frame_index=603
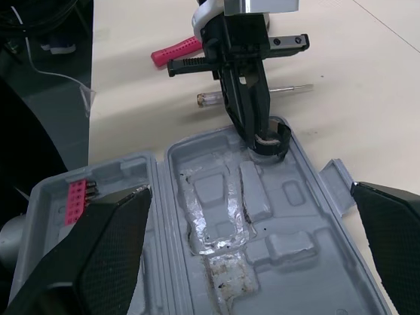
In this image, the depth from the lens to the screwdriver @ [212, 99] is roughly 0.33m.
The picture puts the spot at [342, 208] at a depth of 0.21m.
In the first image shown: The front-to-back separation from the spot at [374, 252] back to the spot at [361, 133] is 0.19m.
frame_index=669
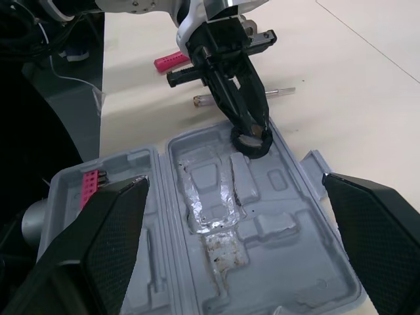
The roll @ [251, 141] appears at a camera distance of 0.26m.
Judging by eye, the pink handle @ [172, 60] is 0.40m from the camera.
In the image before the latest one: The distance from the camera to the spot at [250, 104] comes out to 0.24m.
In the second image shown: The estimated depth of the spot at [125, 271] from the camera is 0.08m.
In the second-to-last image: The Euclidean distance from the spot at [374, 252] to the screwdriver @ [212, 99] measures 0.27m.
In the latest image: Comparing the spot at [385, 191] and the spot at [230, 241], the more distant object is the spot at [230, 241].
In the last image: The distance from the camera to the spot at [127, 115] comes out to 0.35m.
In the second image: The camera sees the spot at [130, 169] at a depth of 0.28m.
